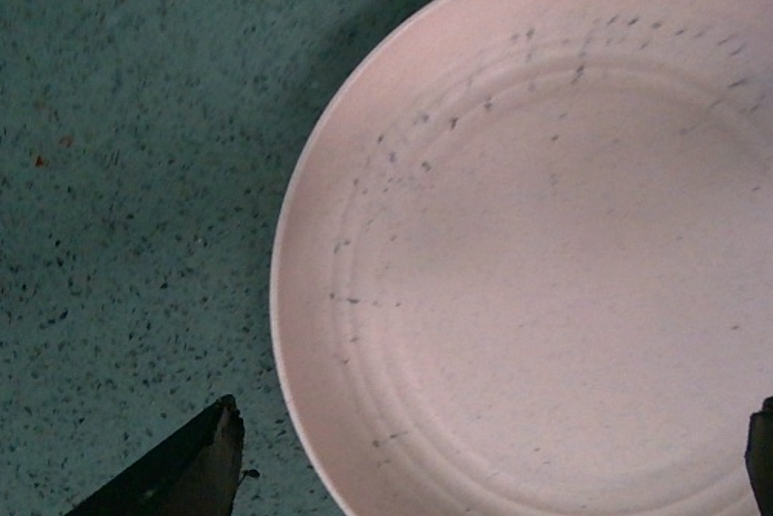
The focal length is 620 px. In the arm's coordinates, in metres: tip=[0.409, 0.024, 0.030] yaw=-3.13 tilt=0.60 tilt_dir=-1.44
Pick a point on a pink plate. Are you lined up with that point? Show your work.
Pink plate: pixel (610, 205)
Where the gripper would land if lowered straight down: (483, 372)
Error right in the image ~ 0.045 m
Error up in the image ~ 0.061 m
Image right, in the arm's axes = (cos(yaw), sin(yaw)) = (cos(-3.13), sin(-3.13)) = (-1.000, -0.012)
Image up, in the arm's axes = (-sin(yaw), cos(yaw)) = (0.012, -1.000)
Move = error right * image right + error up * image up = 0.045 * (-1.000, -0.012) + 0.061 * (0.012, -1.000) = (-0.044, -0.062) m
Goal = tip + move = (0.409, 0.024) + (-0.044, -0.062) = (0.365, -0.038) m
Distance to move = sqrt((-0.044)**2 + (-0.062)**2) = 0.076 m
Lined up (within 0.02 m)? 0.076 >= 0.02, so no
